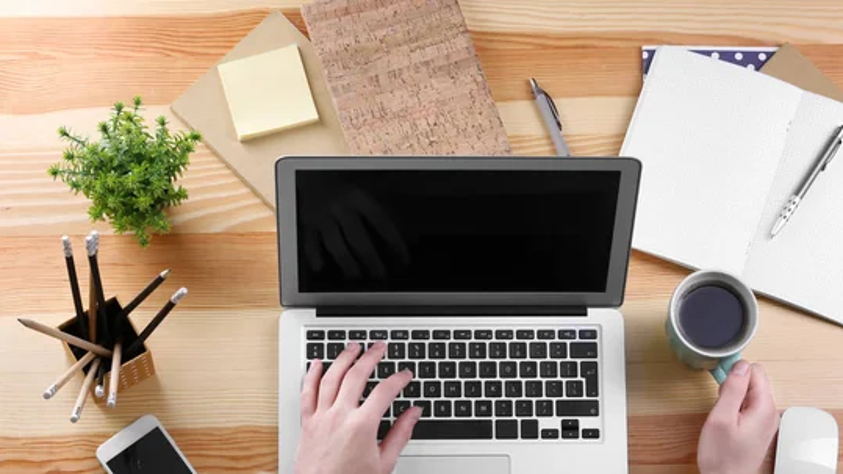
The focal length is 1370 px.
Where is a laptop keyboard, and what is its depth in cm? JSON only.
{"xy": [485, 380], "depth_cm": 125.8}
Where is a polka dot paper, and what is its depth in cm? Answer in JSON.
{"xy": [717, 53], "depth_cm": 136.4}
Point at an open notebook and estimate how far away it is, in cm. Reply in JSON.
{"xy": [754, 172], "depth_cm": 132.5}
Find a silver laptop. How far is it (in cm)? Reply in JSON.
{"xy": [471, 338], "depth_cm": 126.4}
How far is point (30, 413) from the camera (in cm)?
126.5
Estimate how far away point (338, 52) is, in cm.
134.0
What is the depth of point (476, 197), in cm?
119.8
